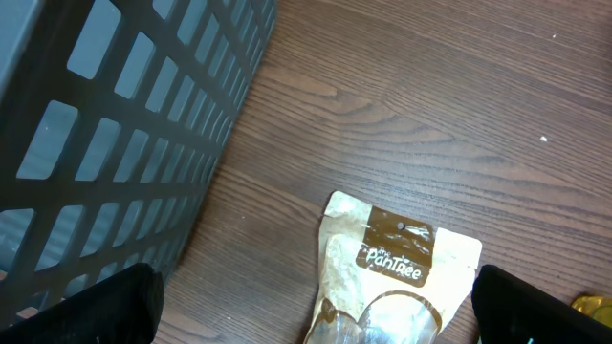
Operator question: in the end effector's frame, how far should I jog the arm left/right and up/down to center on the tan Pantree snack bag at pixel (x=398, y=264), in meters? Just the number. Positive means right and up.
(0.088, -0.139)
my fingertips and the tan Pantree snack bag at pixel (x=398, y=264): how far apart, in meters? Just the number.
0.229
